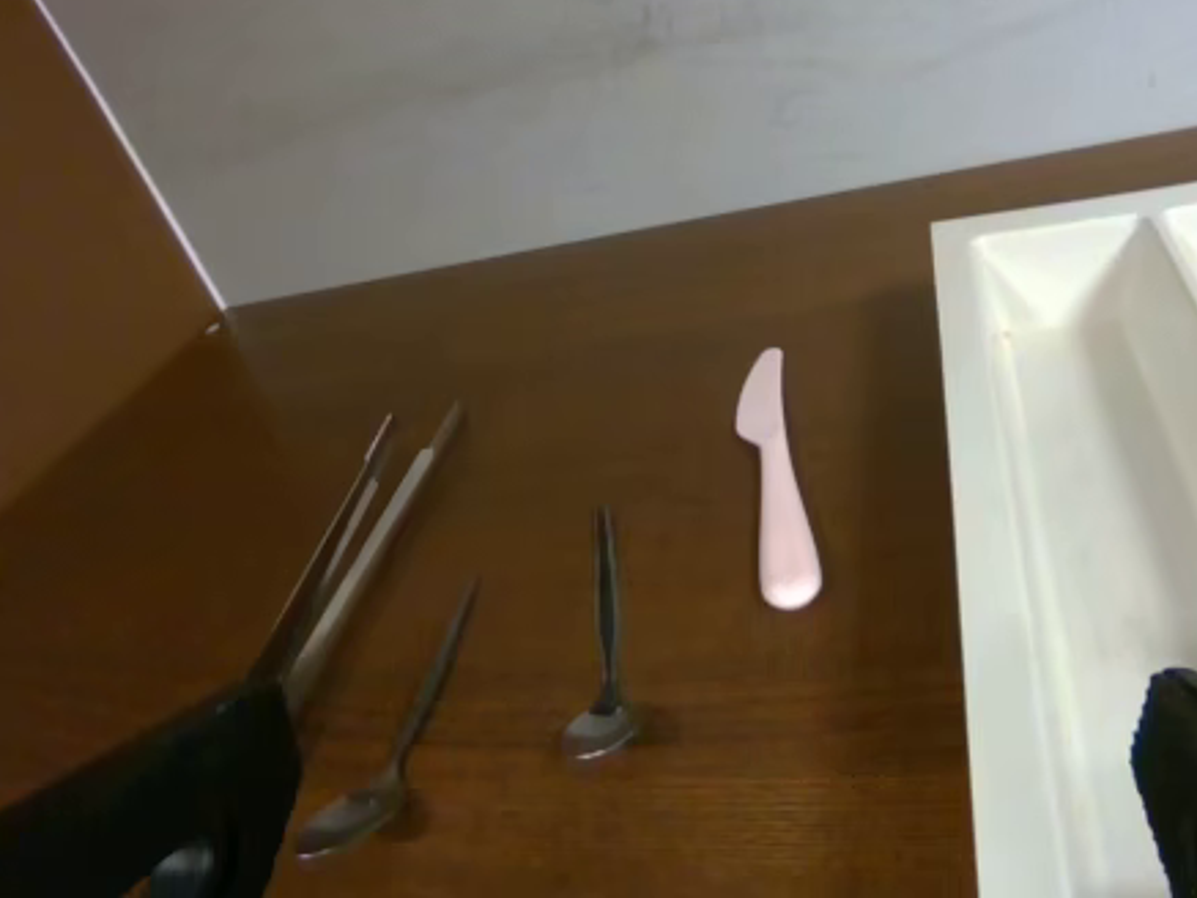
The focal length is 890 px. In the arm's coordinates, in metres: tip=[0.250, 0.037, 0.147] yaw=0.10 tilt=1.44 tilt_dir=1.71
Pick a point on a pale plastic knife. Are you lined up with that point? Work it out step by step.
Pale plastic knife: at (790, 579)
Going straight down, the gripper lands: below the image
Gap right in the image ≈ -0.012 m
Gap up in the image ≈ 0.167 m
Image right, in the arm's axes = (cos(yaw), sin(yaw)) = (cos(0.10), sin(0.10)) = (0.995, 0.100)
Image up, in the arm's axes = (-sin(yaw), cos(yaw)) = (-0.100, 0.995)
Move = gap right × image right + gap up × image up = -0.012 × (0.995, 0.100) + 0.167 × (-0.100, 0.995) = (-0.029, 0.165) m
Target = tip + move = (0.250, 0.037) + (-0.029, 0.165) = (0.221, 0.202) m
Length of the move = √((-0.029)² + 0.165²) = 0.168 m
Lined up (within 0.02 m)? 0.168 ≥ 0.02, so no
